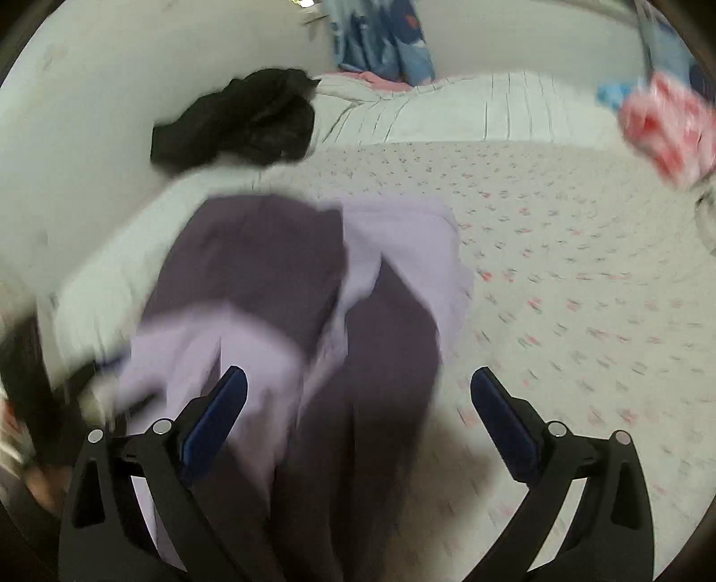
Query: Find the depth of the spot at pixel (x=139, y=206). (in cm)
Result: ~63.8 centimeters
Query: What depth does the camera see the spot at pixel (x=586, y=366) at (cm)?
Result: ~16.9 centimeters
Query: For my depth test, please say which of the spot at pixel (x=487, y=362) and the spot at pixel (x=556, y=481) is the farther object.
Result: The spot at pixel (x=487, y=362)
Query: Which of the spot at pixel (x=509, y=321) and the spot at pixel (x=426, y=58) is the camera farther from?
Result: The spot at pixel (x=426, y=58)
Query: How far off is the spot at pixel (x=551, y=293) from whoever took this picture (cm)?
Result: ~22.5 centimeters
